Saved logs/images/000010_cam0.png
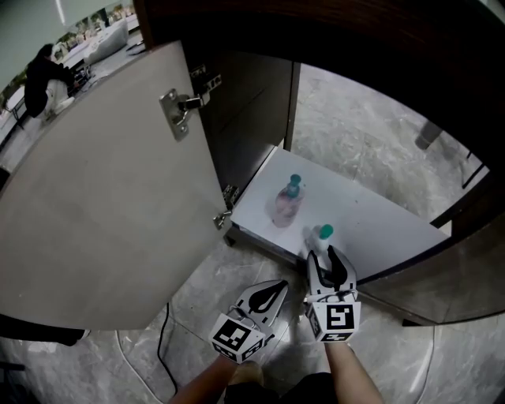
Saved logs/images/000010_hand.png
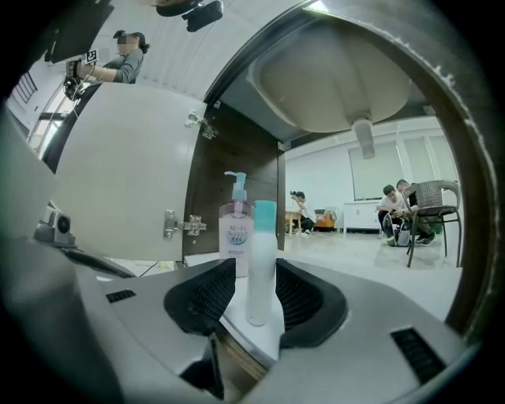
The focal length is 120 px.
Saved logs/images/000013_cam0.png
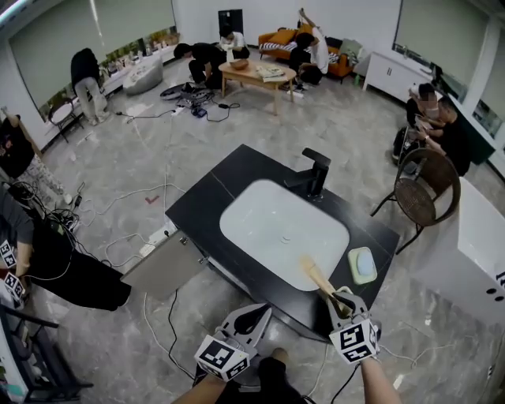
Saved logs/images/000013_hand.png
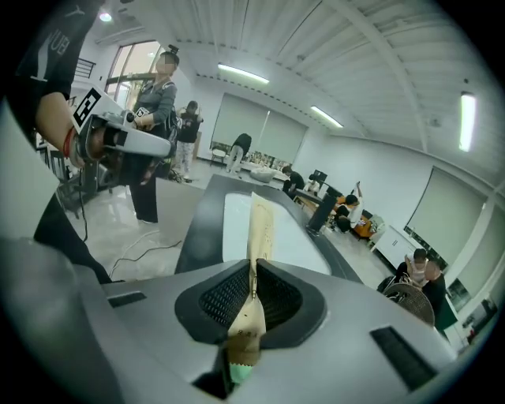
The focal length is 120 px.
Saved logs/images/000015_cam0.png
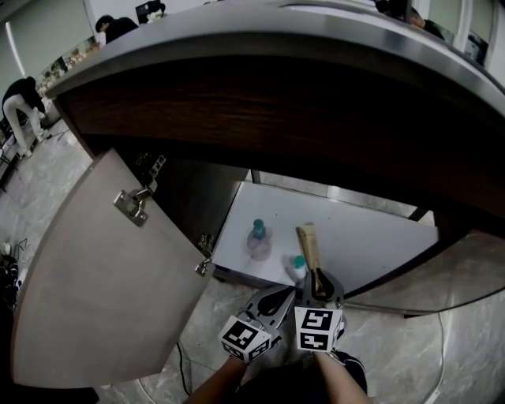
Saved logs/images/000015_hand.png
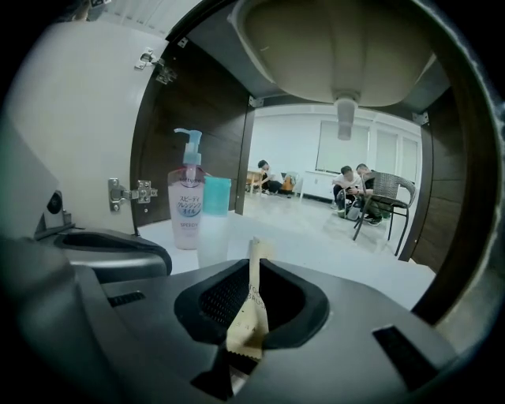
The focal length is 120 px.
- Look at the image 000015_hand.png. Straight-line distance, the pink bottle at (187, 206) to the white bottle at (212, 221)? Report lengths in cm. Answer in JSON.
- {"estimate_cm": 9.5}
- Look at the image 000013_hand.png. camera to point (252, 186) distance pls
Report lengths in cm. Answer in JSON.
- {"estimate_cm": 68.3}
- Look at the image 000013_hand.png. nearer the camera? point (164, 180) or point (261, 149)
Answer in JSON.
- {"estimate": "point (164, 180)"}
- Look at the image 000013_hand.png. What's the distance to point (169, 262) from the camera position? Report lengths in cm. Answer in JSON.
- {"estimate_cm": 81.0}
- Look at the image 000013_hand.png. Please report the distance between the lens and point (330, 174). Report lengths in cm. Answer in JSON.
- {"estimate_cm": 411.8}
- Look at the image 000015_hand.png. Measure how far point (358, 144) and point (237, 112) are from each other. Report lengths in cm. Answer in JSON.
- {"estimate_cm": 411.4}
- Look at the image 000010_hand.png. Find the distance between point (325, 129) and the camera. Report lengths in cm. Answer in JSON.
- {"estimate_cm": 31.3}
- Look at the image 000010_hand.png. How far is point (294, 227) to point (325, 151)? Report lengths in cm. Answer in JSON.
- {"estimate_cm": 292.6}
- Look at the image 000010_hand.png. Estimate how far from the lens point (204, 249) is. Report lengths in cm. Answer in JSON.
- {"estimate_cm": 29.8}
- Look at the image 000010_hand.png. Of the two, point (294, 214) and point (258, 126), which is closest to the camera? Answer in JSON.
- {"estimate": "point (258, 126)"}
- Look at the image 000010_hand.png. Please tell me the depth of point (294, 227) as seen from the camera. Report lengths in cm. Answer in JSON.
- {"estimate_cm": 250.4}
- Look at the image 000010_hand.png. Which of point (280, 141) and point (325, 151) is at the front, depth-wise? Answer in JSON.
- {"estimate": "point (280, 141)"}
